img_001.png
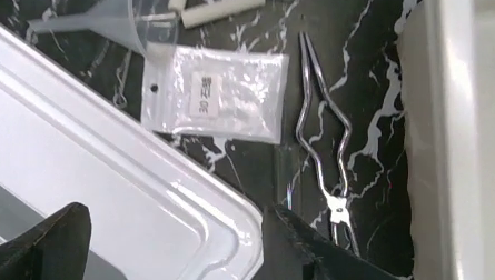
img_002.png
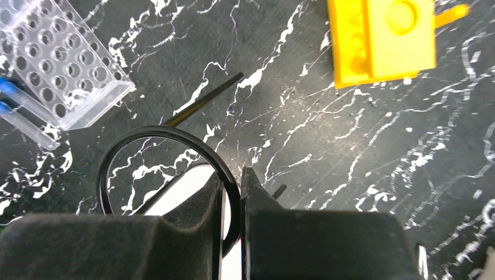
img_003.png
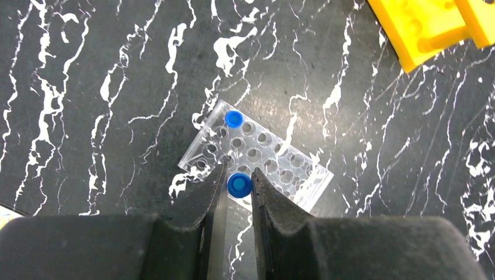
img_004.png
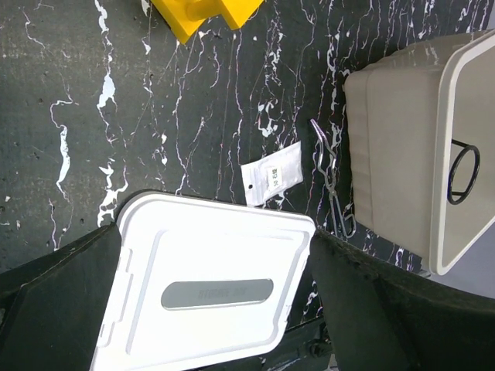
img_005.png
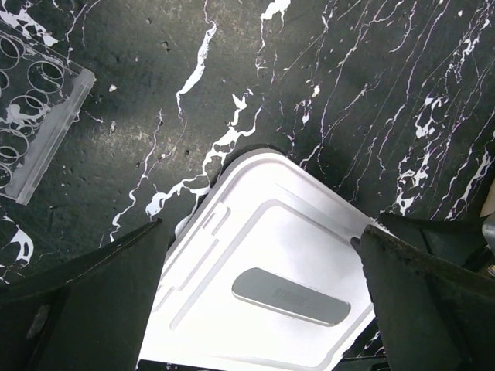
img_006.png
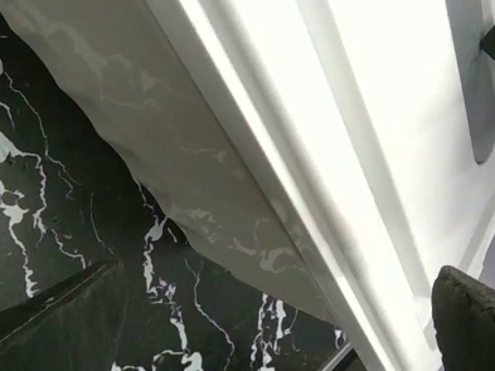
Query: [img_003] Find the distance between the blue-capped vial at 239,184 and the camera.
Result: Roughly 138 millimetres.
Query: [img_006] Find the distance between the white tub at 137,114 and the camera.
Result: Roughly 202 millimetres.
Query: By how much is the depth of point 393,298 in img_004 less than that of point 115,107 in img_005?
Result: 130 millimetres.
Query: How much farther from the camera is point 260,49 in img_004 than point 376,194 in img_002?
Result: 95 millimetres.
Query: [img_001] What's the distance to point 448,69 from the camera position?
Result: Roughly 182 millimetres.
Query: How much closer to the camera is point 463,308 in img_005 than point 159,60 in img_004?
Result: 230 millimetres.
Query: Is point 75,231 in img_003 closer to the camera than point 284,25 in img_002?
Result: Yes.
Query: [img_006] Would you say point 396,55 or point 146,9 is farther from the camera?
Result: Point 396,55.
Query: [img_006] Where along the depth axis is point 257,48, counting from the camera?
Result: Roughly 124 millimetres.
